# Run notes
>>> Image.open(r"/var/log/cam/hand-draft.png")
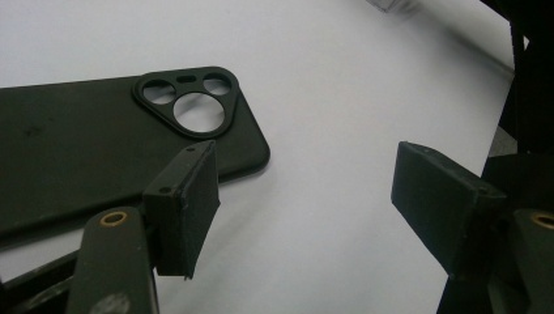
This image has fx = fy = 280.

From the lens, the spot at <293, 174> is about 0.179 meters away.
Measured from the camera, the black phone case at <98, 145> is 0.138 meters away.
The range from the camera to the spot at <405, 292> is 0.164 meters.
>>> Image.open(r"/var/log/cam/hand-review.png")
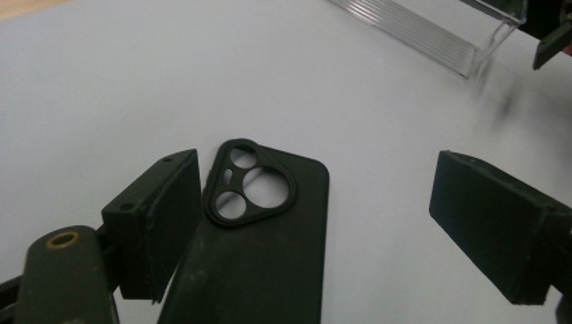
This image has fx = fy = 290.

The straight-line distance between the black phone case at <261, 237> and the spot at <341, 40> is 0.248 meters.
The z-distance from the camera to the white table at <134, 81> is 0.220 meters.
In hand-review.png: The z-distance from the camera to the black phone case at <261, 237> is 0.165 meters.
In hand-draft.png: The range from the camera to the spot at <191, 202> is 0.076 meters.
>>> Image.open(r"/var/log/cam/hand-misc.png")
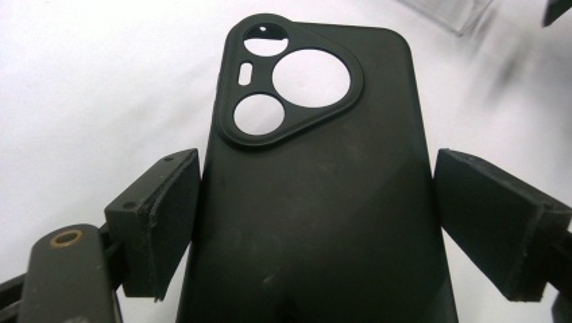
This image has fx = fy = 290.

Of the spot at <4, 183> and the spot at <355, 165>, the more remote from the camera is the spot at <4, 183>.
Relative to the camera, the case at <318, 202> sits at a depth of 0.082 meters.
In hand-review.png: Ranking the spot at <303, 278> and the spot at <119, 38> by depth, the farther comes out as the spot at <119, 38>.
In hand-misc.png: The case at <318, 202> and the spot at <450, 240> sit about 0.138 meters from each other.
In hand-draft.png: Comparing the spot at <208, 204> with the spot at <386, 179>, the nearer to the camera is the spot at <208, 204>.
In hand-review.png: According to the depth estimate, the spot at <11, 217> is 0.151 meters from the camera.
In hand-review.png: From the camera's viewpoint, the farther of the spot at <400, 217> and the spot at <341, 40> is the spot at <341, 40>.
